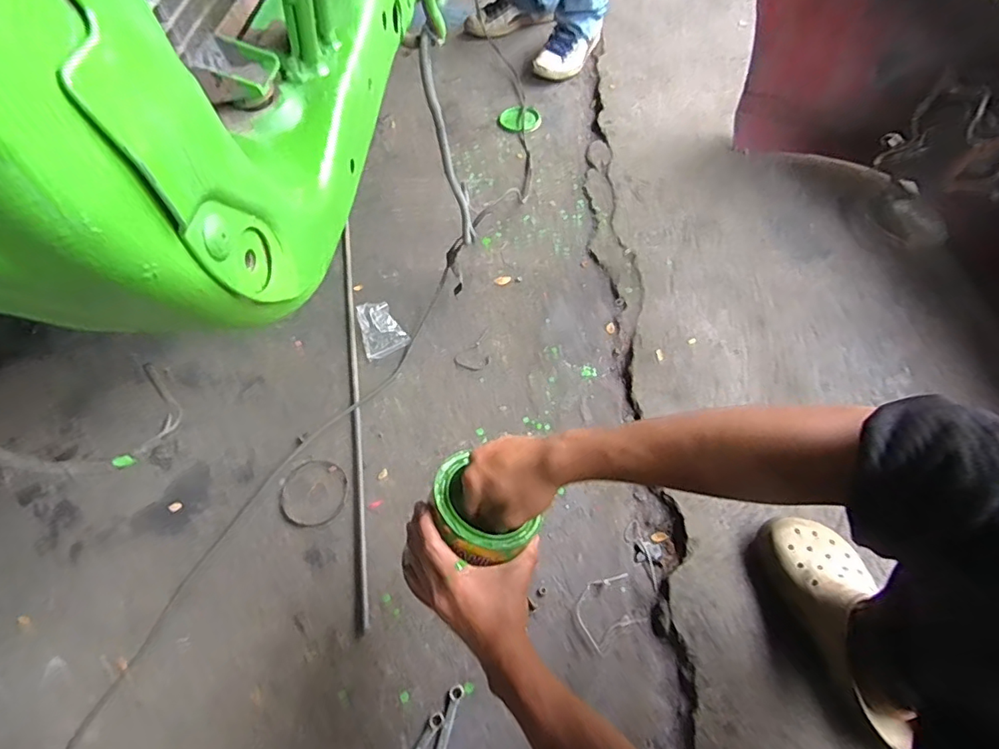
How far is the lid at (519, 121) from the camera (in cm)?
123.0
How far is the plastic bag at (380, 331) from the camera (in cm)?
91.0
